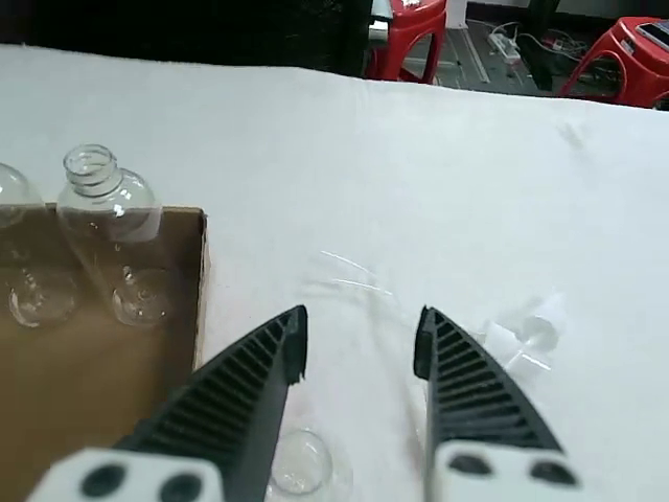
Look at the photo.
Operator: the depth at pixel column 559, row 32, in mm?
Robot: 1919 mm
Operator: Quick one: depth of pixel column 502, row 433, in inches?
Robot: 3.3 in
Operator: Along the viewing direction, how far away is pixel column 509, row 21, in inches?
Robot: 72.8 in
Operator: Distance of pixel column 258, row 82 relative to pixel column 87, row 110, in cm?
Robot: 14.3 cm
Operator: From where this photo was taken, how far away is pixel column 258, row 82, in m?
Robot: 0.427 m
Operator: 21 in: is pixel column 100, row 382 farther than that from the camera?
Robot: no
